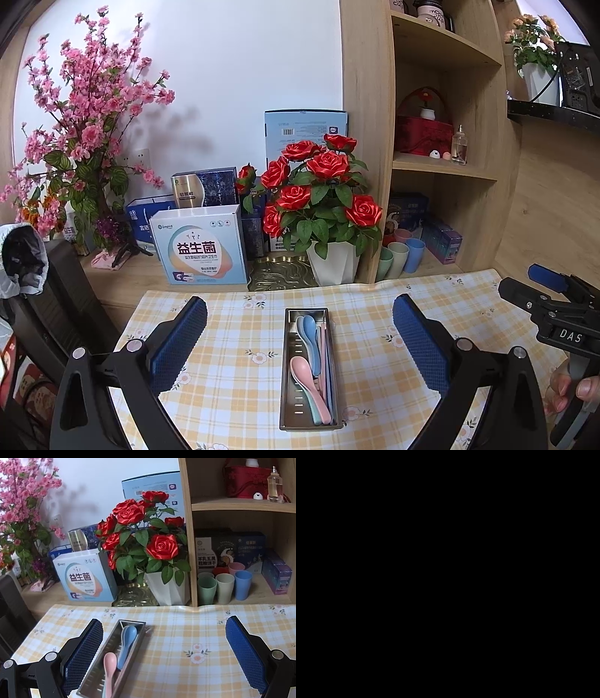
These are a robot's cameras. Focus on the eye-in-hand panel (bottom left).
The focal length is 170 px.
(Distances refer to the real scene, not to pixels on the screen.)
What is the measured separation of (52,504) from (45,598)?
587mm

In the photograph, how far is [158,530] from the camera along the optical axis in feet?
1.50

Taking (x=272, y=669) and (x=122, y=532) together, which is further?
(x=122, y=532)

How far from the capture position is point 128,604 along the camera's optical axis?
0.72m

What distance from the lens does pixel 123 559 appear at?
0.45m

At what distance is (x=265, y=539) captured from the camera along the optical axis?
676mm

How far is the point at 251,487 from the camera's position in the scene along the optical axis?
0.48 metres

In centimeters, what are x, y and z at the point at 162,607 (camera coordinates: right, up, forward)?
(5.0, -10.5, 61.0)

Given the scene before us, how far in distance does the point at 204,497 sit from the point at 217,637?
1.654 ft

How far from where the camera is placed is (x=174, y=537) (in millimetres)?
433

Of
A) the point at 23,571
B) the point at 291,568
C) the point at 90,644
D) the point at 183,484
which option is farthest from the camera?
the point at 23,571

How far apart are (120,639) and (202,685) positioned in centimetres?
29.2

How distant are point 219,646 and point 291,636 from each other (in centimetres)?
23.9

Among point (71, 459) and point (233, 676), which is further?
point (71, 459)

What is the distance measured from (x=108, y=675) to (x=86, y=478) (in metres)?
0.92

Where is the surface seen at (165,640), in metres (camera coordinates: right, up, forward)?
(0.051, -0.186, 0.482)

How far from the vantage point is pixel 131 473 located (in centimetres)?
72.0

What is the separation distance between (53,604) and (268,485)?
3.632ft

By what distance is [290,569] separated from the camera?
1.667 ft

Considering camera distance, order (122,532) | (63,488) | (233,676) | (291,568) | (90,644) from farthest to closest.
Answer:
(63,488)
(291,568)
(122,532)
(233,676)
(90,644)

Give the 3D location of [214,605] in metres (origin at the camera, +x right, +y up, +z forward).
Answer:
(0.228, -0.096, 0.554)

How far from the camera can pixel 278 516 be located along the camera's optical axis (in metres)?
0.56
